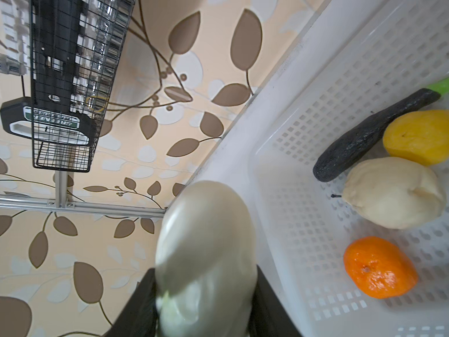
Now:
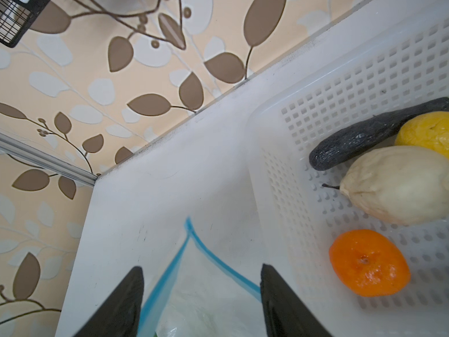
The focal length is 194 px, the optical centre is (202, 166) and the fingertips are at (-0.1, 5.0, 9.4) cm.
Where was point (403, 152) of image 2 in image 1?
[376, 168]
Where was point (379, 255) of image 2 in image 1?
[377, 264]
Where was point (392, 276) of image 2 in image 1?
[392, 281]
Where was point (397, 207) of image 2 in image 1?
[382, 219]
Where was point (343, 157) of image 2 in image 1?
[343, 167]
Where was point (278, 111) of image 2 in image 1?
[270, 147]
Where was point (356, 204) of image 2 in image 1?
[358, 213]
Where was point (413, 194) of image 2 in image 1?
[389, 209]
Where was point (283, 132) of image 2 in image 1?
[282, 159]
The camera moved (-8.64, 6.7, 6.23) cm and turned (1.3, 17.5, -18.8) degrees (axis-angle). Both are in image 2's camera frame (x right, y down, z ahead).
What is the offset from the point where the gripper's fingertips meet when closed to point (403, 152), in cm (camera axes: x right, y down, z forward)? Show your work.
In image 1: (376, 168)
Lens distortion: small
With the camera's turn undone = (376, 168) rotated by (-1.3, -17.5, 18.8) degrees = (283, 209)
Parallax in x = 283 − 403 = -120 px
Pixels from centre = 283 − 202 = 81 px
Depth = (focal length × move right − pixels from centre × move ahead) / parallax = (194 × (-8.64) − 81 × 6.23) / (-120) = (-1676.16 − 504.63) / (-120) = -2180.79 / (-120) = 18.2 cm
Right of the camera = (x − centre x) × depth / focal length = (403 − 202) × 18.2 / 194 = 18.9 cm
Down from the camera = (y − centre y) × depth / focal length = (152 − 166) × 18.2 / 194 = -1.3 cm
From the fingertips = (right, down, depth) − fingertips = (18.9, -1.3, 18.2) − (-0.1, 5.0, 9.4) = (19.0, -6.3, 8.8) cm
Between the fingers? no
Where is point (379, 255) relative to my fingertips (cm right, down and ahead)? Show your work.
In image 1: (377, 264)
Lens distortion: small
With the camera's turn undone = (377, 264) rotated by (-1.3, -17.5, 18.8) degrees = (260, 288)
Parallax in x = 260 − 379 = -119 px
Pixels from centre = 260 − 202 = 58 px
Depth = (focal length × move right − pixels from centre × move ahead) / parallax = (194 × (-8.64) − 58 × 6.23) / (-119) = (-1676.16 − 361.34) / (-119) = -2037.5 / (-119) = 17.1 cm
Right of the camera ≈ 15.7 cm
Down from the camera ≈ 7.4 cm
From the fingertips = (right, down, depth) − fingertips = (15.7, 7.4, 17.1) − (-0.1, 5.0, 9.4) = (15.8, 2.4, 7.7) cm
Between the fingers? no
